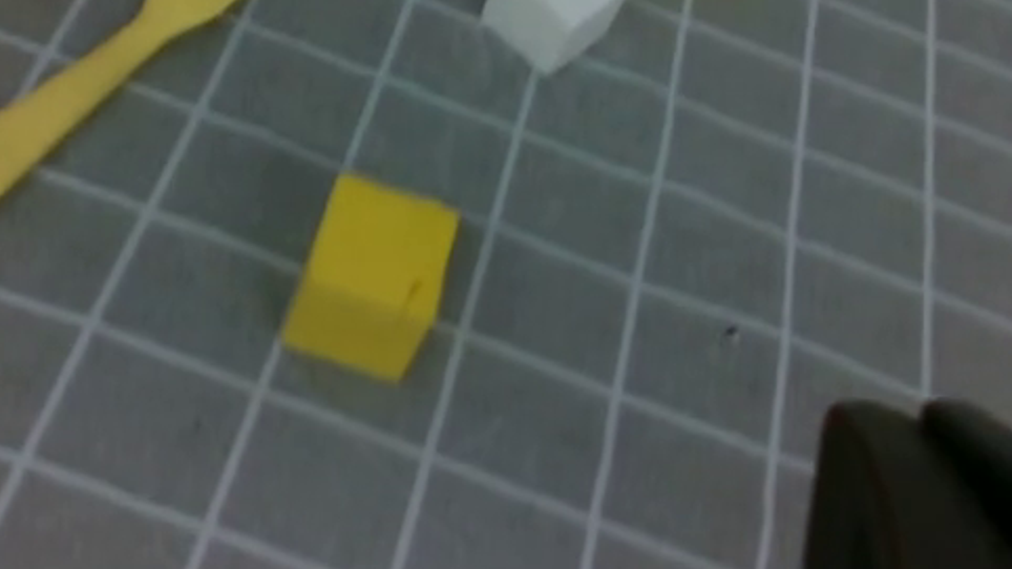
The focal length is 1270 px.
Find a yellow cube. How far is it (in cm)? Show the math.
Pixel: (368, 301)
Endpoints: (345, 364), (402, 194)
Size in the image = √((402 − 345)² + (364 − 194)²) = 179 px
Physical size ≈ 4.8 cm
Distance = focal length × physical size / size in the image = 1270 × 4.8 / 179 = 34.1 cm
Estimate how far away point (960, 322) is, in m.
0.408
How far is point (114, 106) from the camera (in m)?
0.371
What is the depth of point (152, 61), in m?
0.383
